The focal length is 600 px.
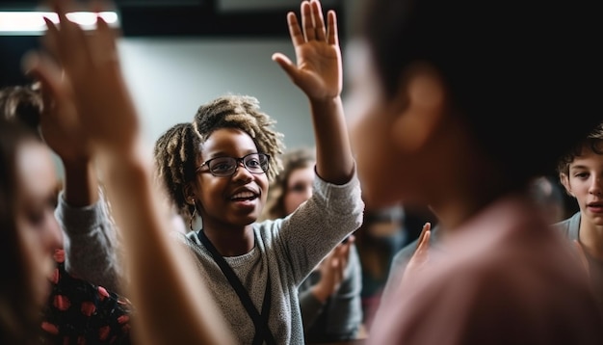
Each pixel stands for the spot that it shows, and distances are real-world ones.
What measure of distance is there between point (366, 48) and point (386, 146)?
86 millimetres

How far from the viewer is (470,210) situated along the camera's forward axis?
1.65ft

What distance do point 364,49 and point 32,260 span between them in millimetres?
359

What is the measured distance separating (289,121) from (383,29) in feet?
4.91

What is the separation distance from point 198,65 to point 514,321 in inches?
77.2

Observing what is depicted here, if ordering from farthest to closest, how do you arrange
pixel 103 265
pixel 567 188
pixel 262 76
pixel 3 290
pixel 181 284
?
pixel 262 76, pixel 567 188, pixel 103 265, pixel 3 290, pixel 181 284

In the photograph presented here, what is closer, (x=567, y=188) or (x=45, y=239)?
(x=45, y=239)

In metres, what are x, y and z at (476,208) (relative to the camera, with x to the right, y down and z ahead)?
(0.15, 0.03, 0.50)

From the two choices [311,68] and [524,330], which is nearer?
[524,330]

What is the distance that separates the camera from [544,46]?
465 millimetres

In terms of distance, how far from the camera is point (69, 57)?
0.42 metres

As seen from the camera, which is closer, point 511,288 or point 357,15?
point 511,288

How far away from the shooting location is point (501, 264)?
1.44 ft

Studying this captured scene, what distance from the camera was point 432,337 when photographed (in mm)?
435

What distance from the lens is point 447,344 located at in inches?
16.9

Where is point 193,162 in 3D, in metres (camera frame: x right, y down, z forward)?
(-0.16, -0.01, 0.88)

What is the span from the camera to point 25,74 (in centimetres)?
71

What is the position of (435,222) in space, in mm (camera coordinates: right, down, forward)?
(309, 114, 1380)

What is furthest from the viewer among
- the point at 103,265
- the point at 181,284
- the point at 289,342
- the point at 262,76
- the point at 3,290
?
the point at 262,76

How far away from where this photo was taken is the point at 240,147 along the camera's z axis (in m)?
0.86

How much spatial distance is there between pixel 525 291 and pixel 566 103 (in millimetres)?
160

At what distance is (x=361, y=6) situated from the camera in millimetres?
546

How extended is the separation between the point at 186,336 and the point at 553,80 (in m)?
0.34
